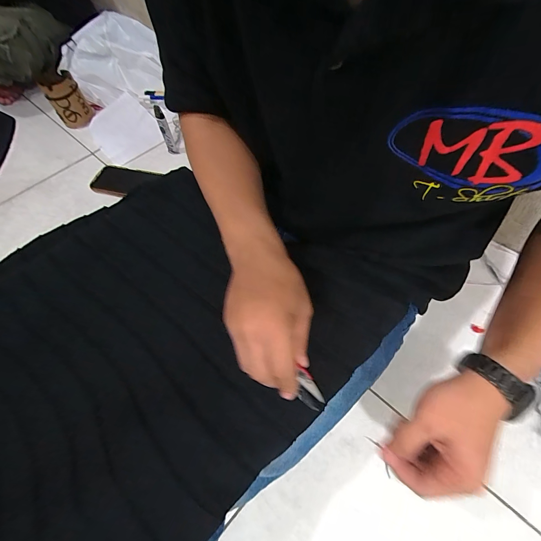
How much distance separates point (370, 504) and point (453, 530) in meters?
0.096

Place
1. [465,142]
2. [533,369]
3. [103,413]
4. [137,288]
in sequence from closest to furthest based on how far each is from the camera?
[465,142]
[533,369]
[103,413]
[137,288]

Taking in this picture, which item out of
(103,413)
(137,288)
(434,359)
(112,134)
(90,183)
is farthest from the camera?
(112,134)

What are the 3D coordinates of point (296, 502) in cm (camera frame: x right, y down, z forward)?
(3.3, 29.6, 38.0)

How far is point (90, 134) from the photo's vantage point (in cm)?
77.1

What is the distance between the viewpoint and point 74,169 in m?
0.714

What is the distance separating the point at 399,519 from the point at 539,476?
0.192m

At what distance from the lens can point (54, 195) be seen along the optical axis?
671mm

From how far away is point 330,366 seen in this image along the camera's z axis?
33.0 centimetres

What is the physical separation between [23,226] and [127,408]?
1.686 ft

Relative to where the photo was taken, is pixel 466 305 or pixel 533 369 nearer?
pixel 533 369

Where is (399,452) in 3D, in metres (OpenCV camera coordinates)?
(0.115, 0.163, 0.267)

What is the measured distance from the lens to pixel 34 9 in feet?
2.745

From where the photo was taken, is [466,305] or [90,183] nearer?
[466,305]

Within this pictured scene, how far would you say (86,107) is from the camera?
80.0cm

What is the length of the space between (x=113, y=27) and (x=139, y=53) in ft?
0.613

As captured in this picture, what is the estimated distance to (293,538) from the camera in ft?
1.180

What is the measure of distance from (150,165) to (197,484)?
0.670 meters

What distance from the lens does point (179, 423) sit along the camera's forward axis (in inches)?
13.19

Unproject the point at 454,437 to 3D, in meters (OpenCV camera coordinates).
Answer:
(0.153, 0.138, 0.247)

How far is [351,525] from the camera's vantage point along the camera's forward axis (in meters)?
0.364

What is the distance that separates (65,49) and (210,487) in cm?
117.2

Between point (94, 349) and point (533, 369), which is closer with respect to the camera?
point (533, 369)
